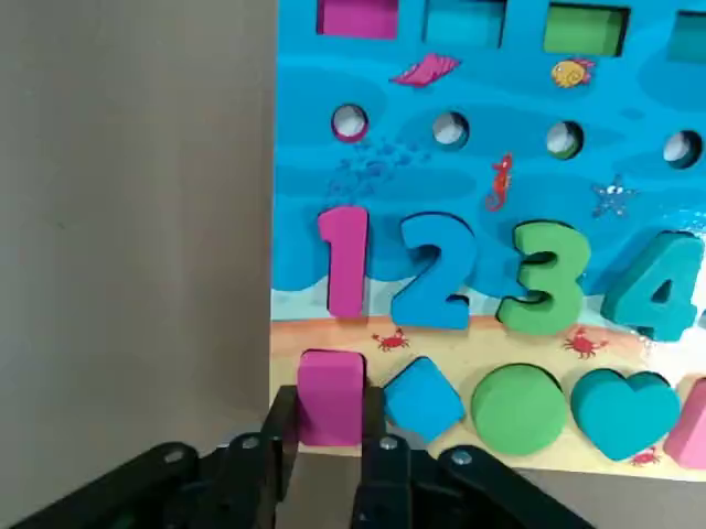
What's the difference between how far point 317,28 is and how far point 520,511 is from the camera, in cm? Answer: 4.4 cm
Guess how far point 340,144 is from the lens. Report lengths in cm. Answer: 13.4 cm
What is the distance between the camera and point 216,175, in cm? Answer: 14.5 cm
